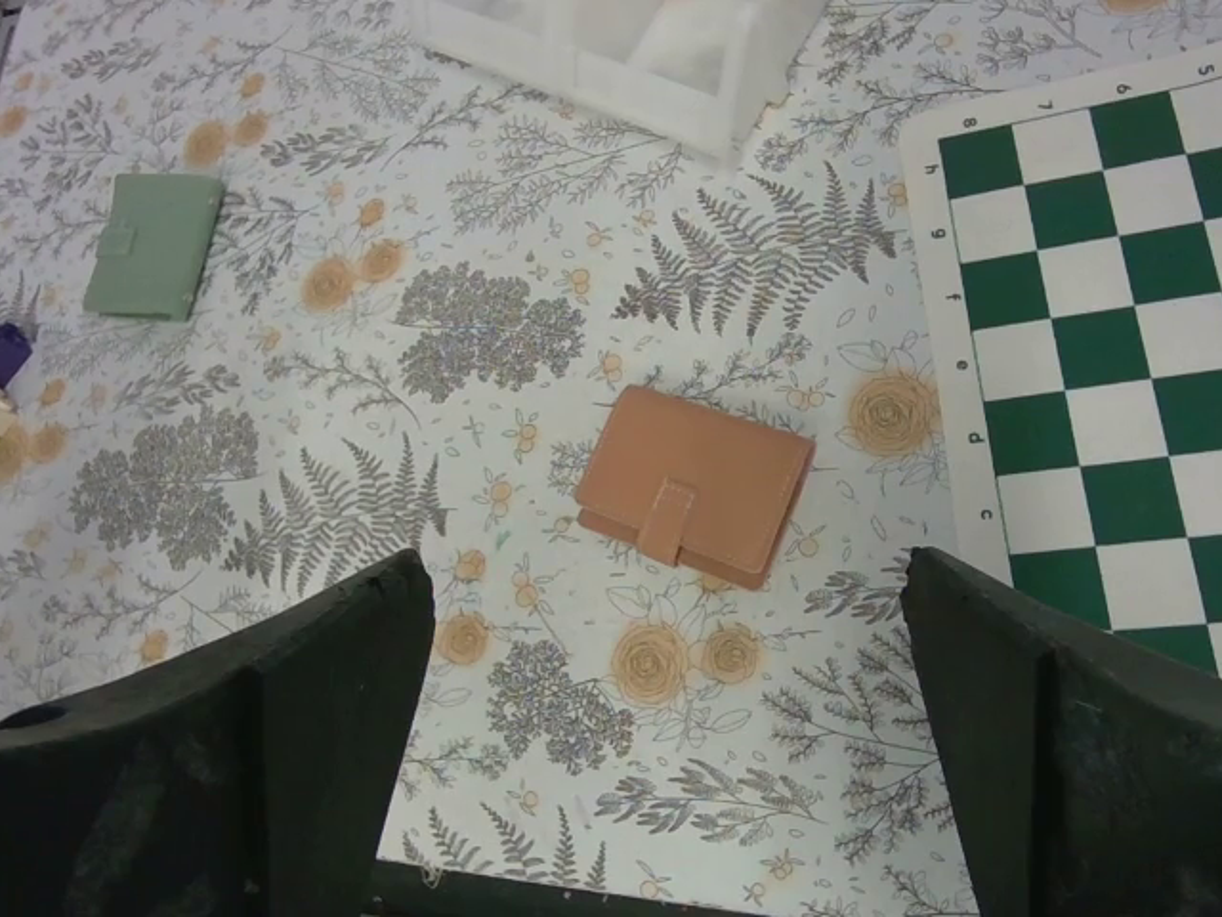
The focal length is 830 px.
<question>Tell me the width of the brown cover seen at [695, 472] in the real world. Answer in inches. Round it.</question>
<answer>4</answer>
